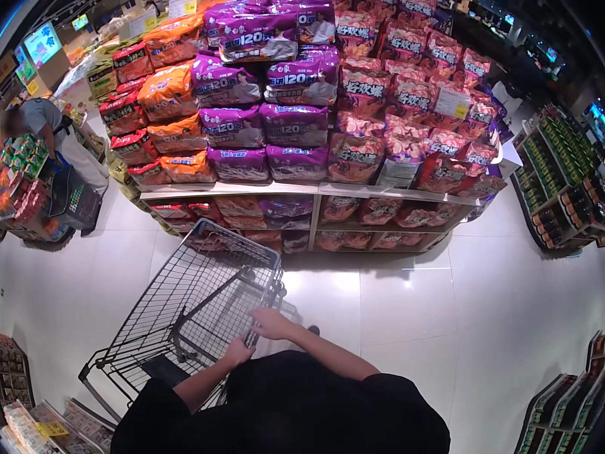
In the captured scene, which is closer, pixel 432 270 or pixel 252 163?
pixel 252 163

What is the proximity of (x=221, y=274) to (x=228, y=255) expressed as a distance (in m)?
0.103

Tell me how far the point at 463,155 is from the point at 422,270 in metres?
1.028

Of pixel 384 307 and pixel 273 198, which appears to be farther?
pixel 384 307

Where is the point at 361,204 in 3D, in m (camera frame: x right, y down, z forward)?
(0.283, -0.111, 1.093)

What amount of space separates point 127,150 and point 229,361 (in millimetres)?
821

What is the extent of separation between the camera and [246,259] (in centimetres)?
106.9

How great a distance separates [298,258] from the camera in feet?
5.437

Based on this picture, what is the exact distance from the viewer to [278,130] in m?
0.695

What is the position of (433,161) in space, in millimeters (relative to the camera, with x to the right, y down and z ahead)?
(464, -234, 714)

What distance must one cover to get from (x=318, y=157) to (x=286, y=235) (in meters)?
0.599

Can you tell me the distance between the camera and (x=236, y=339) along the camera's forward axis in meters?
0.623

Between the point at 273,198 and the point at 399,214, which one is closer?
the point at 273,198

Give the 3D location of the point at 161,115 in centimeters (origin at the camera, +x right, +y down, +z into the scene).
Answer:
(-47.6, -38.8, 62.7)

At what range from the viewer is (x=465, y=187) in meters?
0.766

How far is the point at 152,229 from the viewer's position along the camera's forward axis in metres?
1.710

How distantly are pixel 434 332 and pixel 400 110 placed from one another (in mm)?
1458

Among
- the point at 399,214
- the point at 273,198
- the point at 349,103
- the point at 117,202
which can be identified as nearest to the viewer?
the point at 349,103

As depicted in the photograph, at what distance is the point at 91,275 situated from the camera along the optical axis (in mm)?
1148

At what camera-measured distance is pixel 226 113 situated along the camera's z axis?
0.640 meters

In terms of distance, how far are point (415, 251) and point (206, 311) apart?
1405 millimetres

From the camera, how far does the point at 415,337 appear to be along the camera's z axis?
1348mm

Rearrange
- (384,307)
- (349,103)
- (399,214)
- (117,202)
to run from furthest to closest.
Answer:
(117,202), (384,307), (399,214), (349,103)
